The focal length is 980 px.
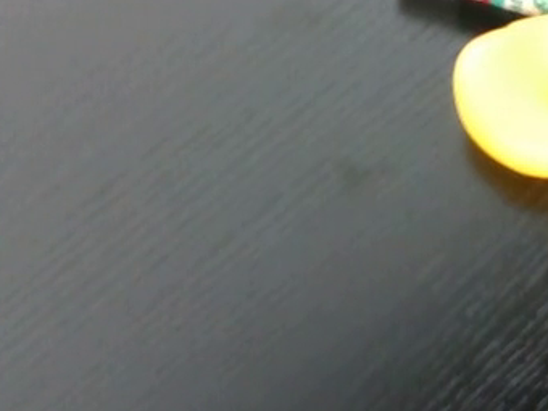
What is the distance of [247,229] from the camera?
260 millimetres

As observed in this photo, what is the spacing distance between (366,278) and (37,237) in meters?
0.093

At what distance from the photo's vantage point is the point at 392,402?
8.99 inches

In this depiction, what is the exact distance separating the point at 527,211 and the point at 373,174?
4.2 cm

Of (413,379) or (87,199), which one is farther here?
(87,199)

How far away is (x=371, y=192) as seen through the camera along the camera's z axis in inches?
10.09

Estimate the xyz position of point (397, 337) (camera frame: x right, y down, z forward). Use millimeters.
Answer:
(30, 32, 235)

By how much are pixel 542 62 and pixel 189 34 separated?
116mm

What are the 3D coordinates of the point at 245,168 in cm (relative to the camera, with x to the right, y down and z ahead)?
(-0.8, -1.0, 27.0)

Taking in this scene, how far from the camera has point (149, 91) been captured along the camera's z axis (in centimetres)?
29.1

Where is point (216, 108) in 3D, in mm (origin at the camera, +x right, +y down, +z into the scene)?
(-16, -28, 282)

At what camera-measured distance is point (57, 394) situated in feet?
0.826

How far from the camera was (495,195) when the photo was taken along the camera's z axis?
0.809ft

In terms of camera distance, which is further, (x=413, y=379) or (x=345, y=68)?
(x=345, y=68)

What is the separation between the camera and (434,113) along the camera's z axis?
0.263 m

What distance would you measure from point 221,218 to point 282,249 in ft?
0.066

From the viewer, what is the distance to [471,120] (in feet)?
0.799

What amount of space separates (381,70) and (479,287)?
0.073m

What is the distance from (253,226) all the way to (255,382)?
0.043 m

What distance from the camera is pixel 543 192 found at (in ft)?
0.800
